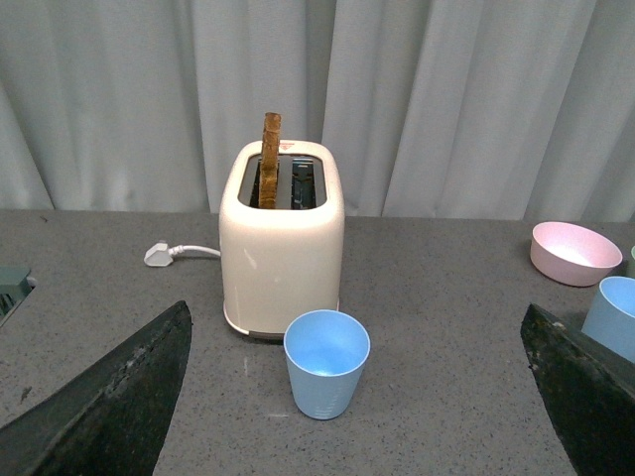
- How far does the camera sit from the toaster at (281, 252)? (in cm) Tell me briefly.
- The estimated depth of the toaster at (281, 252) from the camera is 38.1 cm.
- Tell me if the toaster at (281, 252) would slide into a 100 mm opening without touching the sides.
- no
